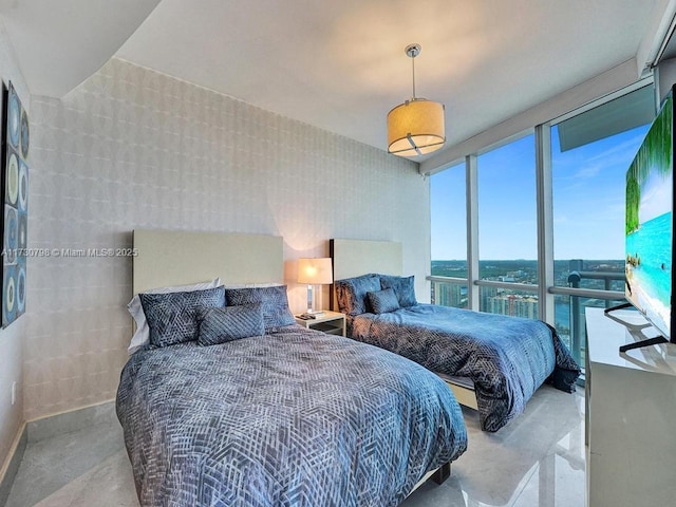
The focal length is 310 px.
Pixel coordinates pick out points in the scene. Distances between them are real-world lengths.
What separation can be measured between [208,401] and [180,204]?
204 centimetres

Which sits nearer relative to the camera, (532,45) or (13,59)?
(13,59)

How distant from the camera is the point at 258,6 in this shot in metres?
1.96

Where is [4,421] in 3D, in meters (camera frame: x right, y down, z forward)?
(-1.88, 0.95, 1.75)

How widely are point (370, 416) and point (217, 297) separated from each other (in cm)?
171

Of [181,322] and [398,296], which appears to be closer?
[181,322]

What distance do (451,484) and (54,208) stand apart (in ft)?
10.5

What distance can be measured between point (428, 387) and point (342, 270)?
7.83ft

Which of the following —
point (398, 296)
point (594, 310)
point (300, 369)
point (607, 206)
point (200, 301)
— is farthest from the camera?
point (398, 296)

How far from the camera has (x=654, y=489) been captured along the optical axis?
100cm

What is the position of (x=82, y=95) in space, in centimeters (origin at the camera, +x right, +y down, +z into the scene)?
(-195, -121, 237)

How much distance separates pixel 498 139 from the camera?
3.80 m

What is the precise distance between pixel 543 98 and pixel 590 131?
58cm

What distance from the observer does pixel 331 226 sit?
3965 mm

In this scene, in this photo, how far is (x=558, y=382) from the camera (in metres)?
2.88

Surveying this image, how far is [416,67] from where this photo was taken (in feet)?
8.48

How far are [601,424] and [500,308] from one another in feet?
10.5

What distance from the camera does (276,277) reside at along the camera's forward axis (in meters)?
3.32

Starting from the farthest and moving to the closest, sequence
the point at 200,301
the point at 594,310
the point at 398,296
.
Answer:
the point at 398,296 > the point at 200,301 > the point at 594,310

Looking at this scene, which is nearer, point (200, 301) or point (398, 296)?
point (200, 301)

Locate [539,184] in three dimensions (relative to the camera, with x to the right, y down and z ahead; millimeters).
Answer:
(2222, -764, 3414)

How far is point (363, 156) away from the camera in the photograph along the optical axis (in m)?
4.35

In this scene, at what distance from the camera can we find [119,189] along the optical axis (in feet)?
8.21
